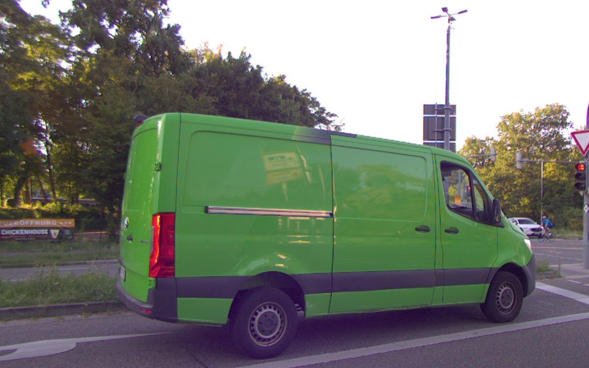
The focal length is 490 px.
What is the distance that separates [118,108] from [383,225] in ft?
73.0

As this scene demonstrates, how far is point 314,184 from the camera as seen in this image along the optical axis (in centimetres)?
527

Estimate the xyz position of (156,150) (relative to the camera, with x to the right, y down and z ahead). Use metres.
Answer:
(-1.25, -0.29, 4.54)

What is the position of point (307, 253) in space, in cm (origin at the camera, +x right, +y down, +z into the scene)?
(14, 70, 513)

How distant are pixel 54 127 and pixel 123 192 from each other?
156ft

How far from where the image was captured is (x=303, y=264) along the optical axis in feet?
16.8

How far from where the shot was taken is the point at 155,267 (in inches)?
176

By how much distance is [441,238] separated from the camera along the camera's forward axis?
6.08 m

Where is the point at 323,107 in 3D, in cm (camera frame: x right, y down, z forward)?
(406, -997, 6770)

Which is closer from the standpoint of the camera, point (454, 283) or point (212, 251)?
point (212, 251)

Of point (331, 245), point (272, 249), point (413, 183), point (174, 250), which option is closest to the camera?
point (174, 250)

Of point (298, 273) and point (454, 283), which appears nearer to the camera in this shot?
point (298, 273)

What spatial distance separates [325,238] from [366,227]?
551 mm

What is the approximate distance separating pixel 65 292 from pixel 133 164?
317 cm

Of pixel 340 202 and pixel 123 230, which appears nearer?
pixel 123 230

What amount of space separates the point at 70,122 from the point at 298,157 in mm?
42444

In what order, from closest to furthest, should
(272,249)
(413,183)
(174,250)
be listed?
(174,250) < (272,249) < (413,183)

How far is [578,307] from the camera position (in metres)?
7.35

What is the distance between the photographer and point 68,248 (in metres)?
20.2

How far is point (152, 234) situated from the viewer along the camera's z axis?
4.56m

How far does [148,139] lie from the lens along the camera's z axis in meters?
4.69

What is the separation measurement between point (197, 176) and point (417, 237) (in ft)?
9.12

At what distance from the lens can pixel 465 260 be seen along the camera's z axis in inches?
246
